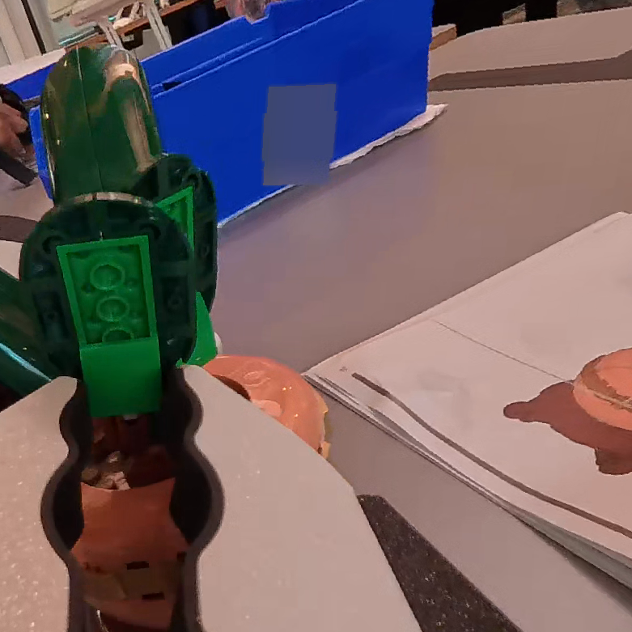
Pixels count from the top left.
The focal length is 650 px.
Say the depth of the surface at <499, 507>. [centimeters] Approximately 22 cm
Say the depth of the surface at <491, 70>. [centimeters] Approximately 71 cm
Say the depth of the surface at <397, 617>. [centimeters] Approximately 8 cm
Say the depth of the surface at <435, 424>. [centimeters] Approximately 26 cm
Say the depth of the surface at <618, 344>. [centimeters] Approximately 28 cm
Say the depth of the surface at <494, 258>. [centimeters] Approximately 37 cm
